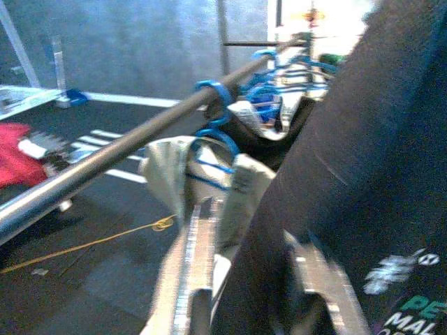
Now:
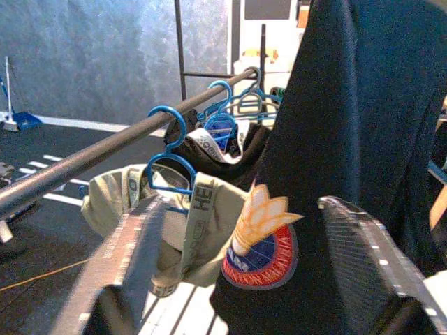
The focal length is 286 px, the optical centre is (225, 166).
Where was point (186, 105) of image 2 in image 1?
[231, 79]
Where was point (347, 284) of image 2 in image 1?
on the gripper
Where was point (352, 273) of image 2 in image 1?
on the gripper
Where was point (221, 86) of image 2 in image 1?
[266, 56]
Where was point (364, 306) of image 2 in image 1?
on the gripper
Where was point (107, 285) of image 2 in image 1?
on the gripper
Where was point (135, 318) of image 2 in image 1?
on the gripper
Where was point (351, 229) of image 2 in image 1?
on the gripper
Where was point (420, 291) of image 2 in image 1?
on the gripper
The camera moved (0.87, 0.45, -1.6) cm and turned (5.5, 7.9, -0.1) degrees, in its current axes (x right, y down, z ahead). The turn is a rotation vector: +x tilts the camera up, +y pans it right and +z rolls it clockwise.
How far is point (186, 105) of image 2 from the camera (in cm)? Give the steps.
In image 1: (231, 79)
Lens distortion: small
Without the rotation = (231, 79) rotated by (-5.5, -7.9, 0.1) degrees = (192, 108)
Parallax in x = 192 - 186 = 6 px, too small to triangulate
Depth by eye ≈ 40.4 cm
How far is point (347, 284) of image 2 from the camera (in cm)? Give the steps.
In image 1: it moves with the camera, so can't triangulate
Depth by eye ≈ 8.9 cm
